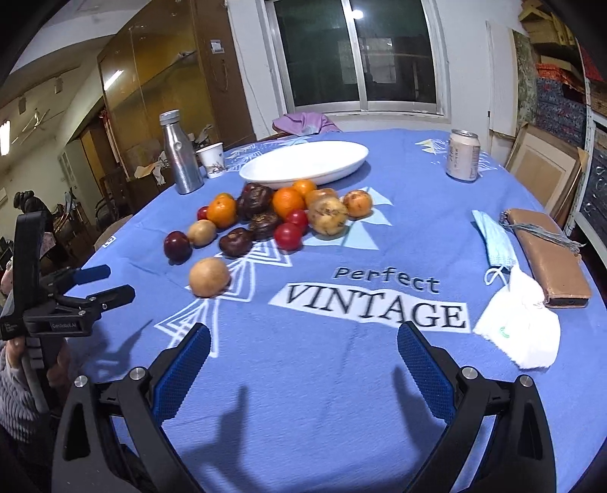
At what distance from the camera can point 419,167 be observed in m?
0.402

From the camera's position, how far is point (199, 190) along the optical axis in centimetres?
50.5

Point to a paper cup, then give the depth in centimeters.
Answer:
[213, 159], 52.8 centimeters

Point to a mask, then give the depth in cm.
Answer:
(498,243), 18.7 cm

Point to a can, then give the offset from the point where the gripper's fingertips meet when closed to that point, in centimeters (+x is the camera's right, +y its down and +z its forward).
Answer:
[463, 154], offset (27.4, -21.7, 17.9)

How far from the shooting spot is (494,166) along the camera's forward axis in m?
0.357

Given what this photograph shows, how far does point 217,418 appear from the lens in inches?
4.90

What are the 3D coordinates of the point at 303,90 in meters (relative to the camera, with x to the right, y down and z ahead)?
(-0.013, -1.225, 1.387)

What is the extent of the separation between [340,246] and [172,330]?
194 millimetres

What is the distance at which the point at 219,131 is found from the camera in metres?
1.192

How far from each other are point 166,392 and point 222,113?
1532mm

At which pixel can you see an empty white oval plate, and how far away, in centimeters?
[304, 164], 47.8 centimeters

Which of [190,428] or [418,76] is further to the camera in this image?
[418,76]

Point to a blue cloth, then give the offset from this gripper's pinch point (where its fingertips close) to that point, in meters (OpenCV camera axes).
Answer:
[342,379], offset (0.023, 0.044, 0.009)

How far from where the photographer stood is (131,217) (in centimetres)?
150.2

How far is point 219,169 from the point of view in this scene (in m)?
0.553

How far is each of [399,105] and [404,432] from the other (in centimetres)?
169.9

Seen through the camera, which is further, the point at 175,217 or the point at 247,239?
the point at 175,217

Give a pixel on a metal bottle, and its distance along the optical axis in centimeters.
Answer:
[181, 154], 45.6 centimeters

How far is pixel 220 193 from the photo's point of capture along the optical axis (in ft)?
1.161

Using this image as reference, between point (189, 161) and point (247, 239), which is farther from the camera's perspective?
point (189, 161)

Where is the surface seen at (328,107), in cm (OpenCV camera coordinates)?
(16.8, -107.5, 140.7)

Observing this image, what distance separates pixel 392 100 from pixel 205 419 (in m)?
1.751
